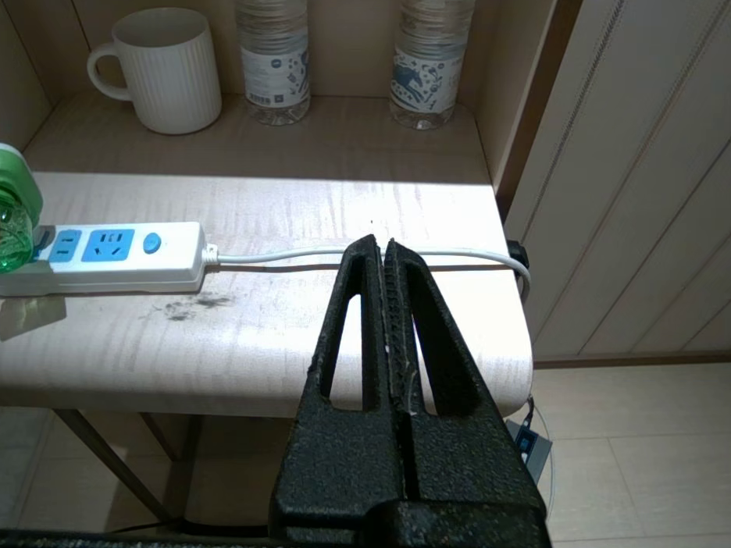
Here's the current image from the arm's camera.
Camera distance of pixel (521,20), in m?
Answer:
0.413 metres, roughly.
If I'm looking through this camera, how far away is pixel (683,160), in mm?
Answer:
Somewhere near 671 millimetres.
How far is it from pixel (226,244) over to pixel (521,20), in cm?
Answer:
Somewhere around 29.8 centimetres.
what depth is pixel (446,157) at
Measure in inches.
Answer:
The depth is 18.4 inches.
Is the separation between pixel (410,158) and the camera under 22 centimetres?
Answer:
No
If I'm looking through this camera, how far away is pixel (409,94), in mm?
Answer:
About 475 millimetres from the camera.
